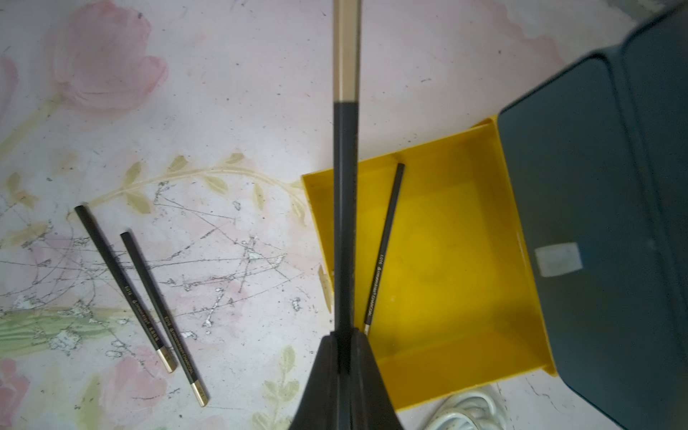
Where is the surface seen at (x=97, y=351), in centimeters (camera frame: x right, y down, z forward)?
(-23.9, 13.0, 23.7)

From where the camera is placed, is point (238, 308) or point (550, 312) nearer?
point (550, 312)

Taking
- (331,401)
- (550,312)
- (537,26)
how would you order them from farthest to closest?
(537,26), (550,312), (331,401)

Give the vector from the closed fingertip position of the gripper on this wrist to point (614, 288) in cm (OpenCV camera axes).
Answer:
(14.2, -1.2, 3.0)

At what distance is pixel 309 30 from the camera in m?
0.253

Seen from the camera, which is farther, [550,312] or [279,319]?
[279,319]

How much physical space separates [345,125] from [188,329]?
0.876 ft

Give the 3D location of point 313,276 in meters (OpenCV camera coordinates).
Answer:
(-0.028, 0.063, 0.247)

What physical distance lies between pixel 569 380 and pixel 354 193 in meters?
0.212

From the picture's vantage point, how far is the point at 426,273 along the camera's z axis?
0.247m

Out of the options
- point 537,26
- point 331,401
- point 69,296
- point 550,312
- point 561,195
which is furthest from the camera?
point 537,26

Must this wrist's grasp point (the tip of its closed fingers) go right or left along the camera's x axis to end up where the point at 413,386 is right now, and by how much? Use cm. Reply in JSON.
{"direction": "right", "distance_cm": 6.1}

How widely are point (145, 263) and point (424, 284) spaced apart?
282mm

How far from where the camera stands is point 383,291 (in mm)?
246

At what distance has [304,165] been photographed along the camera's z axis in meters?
0.250

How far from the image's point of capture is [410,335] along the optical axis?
24.6cm

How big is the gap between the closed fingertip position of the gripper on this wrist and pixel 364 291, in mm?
155

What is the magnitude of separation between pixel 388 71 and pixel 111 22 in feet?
0.945

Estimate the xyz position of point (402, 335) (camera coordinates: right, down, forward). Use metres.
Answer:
(0.063, 0.119, 0.246)

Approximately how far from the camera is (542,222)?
6.25 inches

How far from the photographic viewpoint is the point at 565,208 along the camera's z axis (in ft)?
0.464

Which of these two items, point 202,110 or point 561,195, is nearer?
point 561,195

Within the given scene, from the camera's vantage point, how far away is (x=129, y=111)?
0.243 metres

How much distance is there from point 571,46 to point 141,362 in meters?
0.549

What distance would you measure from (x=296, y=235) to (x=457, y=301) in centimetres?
17.7

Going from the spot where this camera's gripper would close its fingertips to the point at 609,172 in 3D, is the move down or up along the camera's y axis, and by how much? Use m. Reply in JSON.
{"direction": "up", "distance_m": 0.067}

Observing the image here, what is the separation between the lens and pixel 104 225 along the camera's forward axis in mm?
240
